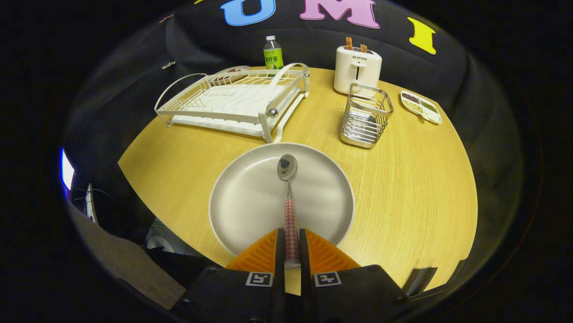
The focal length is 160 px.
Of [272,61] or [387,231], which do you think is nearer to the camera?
[387,231]

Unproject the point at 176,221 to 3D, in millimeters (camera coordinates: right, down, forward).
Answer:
(-191, 113, 200)

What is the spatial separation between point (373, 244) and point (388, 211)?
0.189 ft

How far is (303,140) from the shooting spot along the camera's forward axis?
0.277 meters

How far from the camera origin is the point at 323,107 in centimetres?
34.5

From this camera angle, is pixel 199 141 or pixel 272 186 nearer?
pixel 272 186

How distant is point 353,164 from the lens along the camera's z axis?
0.757 feet

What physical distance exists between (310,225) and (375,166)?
5.78 inches

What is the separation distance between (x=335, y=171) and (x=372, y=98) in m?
0.291

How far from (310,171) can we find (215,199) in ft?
0.470

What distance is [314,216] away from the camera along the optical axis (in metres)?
0.183

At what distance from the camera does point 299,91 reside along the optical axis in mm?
387

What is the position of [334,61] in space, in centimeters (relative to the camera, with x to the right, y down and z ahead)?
(20.6, -52.5, 55.1)

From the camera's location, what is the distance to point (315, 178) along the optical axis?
0.217 meters

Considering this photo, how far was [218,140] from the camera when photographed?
12.02 inches

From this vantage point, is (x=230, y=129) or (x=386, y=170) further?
(x=230, y=129)

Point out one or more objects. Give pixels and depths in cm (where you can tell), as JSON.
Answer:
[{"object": "round off-white plate", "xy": [251, 202], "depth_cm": 20.5}, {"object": "spoon", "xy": [286, 176], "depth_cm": 21.6}, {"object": "white toaster", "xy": [357, 68], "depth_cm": 29.1}, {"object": "wire basket", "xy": [366, 116]}, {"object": "green-labelled bottle", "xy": [273, 54], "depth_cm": 38.3}, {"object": "small divided dish", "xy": [421, 107]}]

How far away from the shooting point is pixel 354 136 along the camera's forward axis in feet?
0.785
